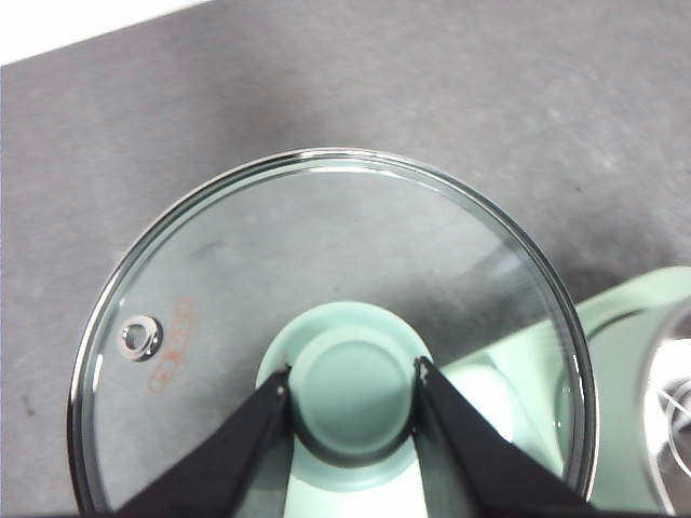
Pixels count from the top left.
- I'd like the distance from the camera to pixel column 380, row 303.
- 38.2 centimeters
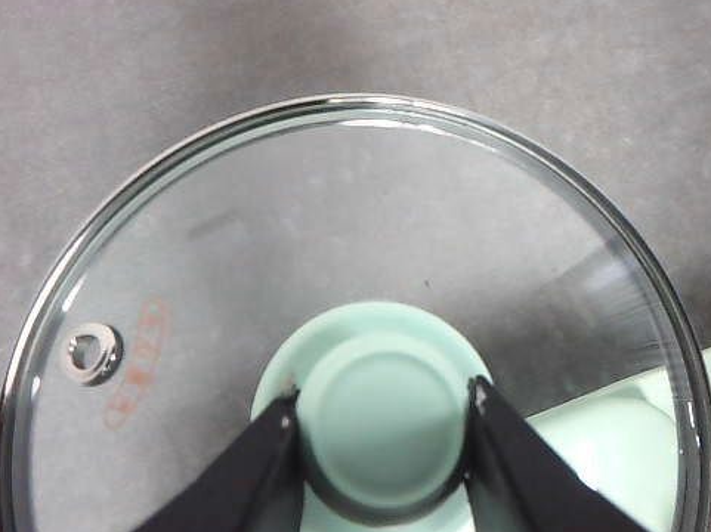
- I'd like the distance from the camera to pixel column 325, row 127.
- 16.3 centimeters
